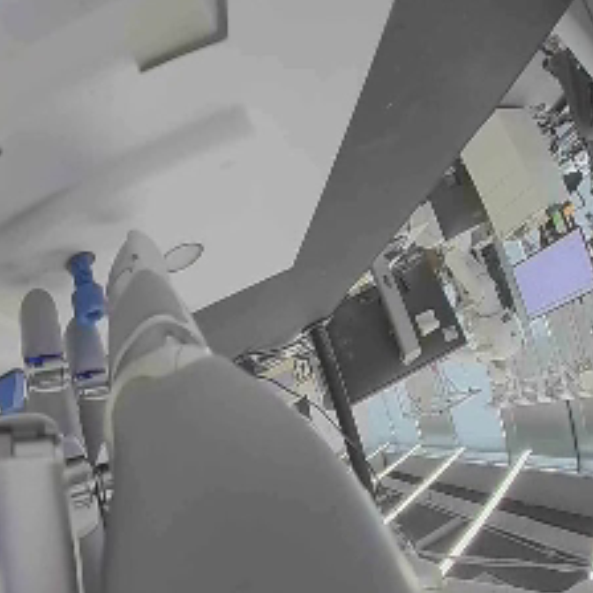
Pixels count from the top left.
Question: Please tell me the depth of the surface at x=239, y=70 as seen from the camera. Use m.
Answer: Around 0.097m

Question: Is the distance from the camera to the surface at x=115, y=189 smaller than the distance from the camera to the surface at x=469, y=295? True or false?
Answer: True

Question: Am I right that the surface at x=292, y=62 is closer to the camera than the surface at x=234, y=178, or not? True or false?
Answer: True

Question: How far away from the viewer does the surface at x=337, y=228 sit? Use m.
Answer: Around 0.279m

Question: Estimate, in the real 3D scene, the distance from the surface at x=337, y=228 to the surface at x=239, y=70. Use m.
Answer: Around 0.187m

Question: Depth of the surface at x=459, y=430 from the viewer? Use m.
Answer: Around 4.123m

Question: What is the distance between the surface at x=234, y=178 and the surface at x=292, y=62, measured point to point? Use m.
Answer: Around 0.048m

